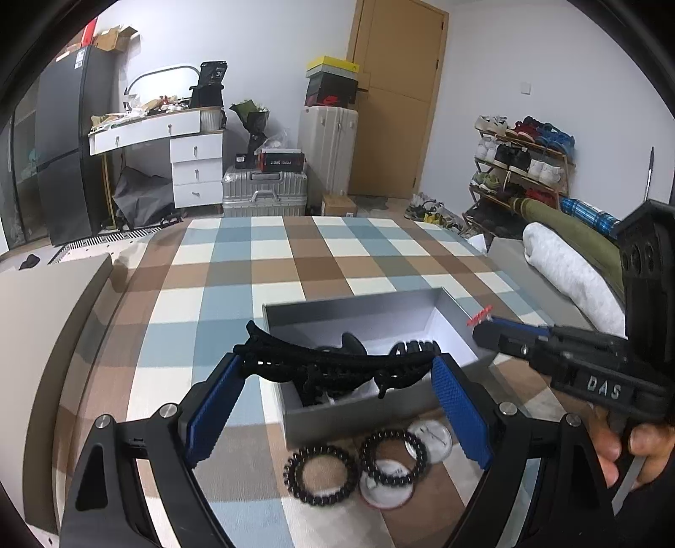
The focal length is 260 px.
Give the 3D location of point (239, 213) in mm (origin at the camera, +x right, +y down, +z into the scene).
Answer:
(-537, -411, 1309)

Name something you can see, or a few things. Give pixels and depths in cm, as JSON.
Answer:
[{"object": "open grey box", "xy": [363, 310], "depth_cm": 23.7}]

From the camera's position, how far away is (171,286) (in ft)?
0.97

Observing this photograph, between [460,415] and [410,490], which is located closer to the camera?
[460,415]

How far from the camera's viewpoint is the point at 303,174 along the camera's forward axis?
1341 mm

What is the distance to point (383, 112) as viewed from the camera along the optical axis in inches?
71.04

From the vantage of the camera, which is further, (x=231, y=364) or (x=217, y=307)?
(x=217, y=307)

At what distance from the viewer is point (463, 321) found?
0.24 m

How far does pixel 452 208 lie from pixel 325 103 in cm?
130.4

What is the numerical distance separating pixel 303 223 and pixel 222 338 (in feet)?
1.05

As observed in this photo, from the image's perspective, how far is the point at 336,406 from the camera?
138mm

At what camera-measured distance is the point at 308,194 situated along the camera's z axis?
5.185 ft

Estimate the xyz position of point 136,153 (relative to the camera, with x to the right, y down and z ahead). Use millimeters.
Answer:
(-1543, -1041, 1341)

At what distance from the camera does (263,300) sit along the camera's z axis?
11.84 inches

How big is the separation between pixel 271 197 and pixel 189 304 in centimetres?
118.9

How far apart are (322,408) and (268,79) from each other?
206.3 centimetres

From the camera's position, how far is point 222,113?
1.23 m

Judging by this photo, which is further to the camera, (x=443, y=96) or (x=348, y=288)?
(x=443, y=96)
